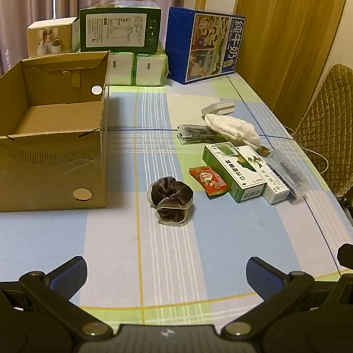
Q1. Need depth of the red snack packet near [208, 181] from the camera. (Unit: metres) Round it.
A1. About 0.38 metres

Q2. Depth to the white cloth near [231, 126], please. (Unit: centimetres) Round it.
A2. About 44 centimetres

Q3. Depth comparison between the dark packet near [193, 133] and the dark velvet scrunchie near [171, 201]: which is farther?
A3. The dark packet

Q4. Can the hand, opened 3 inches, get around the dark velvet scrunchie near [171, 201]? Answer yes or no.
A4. Yes

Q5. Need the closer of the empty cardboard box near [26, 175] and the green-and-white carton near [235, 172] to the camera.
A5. The empty cardboard box

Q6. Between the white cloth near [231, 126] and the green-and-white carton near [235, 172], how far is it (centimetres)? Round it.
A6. About 11 centimetres

